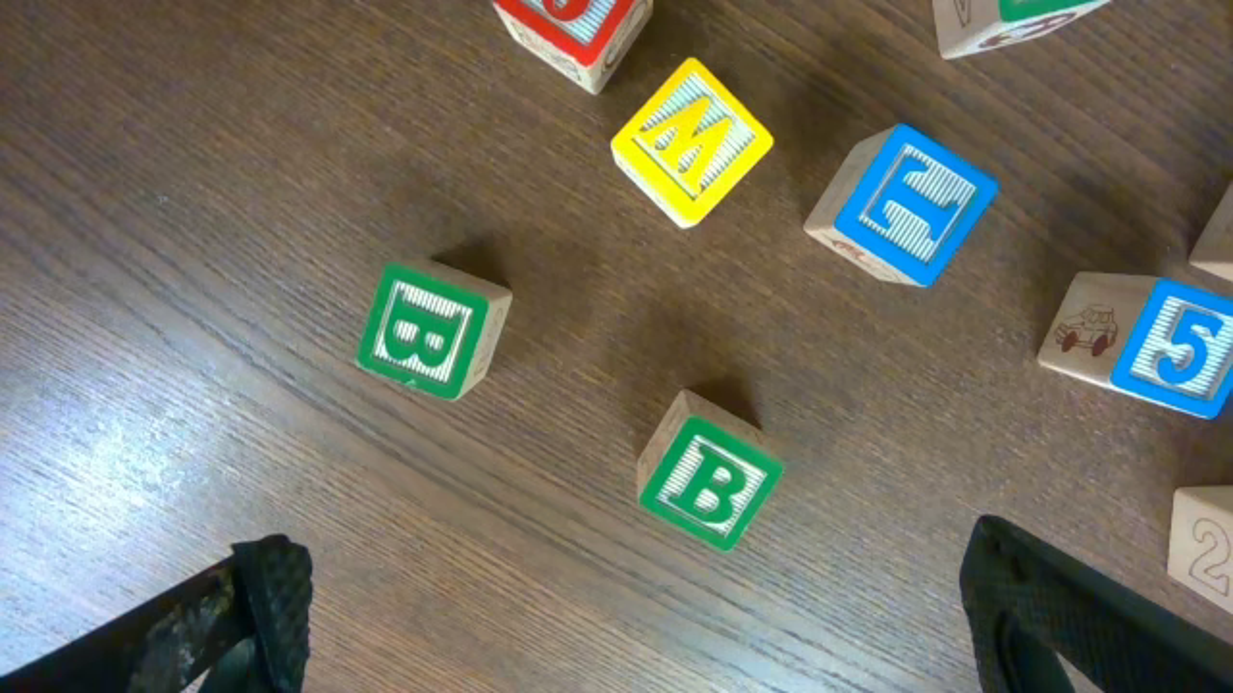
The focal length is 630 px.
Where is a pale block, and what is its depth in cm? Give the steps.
Pixel: (1201, 547)
Endpoints: (1200, 487), (1200, 593)
Size in pixels = 593 − 487 = 106 px
Real size ≈ 3.2 cm
Depth = focal length × real size ÷ size in pixels = 630 × 3.2 ÷ 106 = 19.0 cm
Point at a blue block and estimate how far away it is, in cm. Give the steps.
Pixel: (921, 195)
Endpoints: (882, 259), (950, 152)
Size in pixels = √((950 − 882)² + (259 − 152)²) = 127 px
Real size ≈ 3.0 cm
Depth = focal length × real size ÷ size in pixels = 630 × 3.0 ÷ 127 = 14.9 cm
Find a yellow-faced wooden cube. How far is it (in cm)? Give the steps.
Pixel: (690, 143)
Endpoints: (643, 190), (734, 99)
Size in pixels = √((734 − 643)² + (190 − 99)²) = 129 px
Real size ≈ 3.1 cm
Depth = focal length × real size ÷ size in pixels = 630 × 3.1 ÷ 129 = 15.1 cm
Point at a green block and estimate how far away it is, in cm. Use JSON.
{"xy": [438, 310], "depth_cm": 16.5}
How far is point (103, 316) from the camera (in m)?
0.202
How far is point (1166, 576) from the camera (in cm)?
19.9
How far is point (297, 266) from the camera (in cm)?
19.7
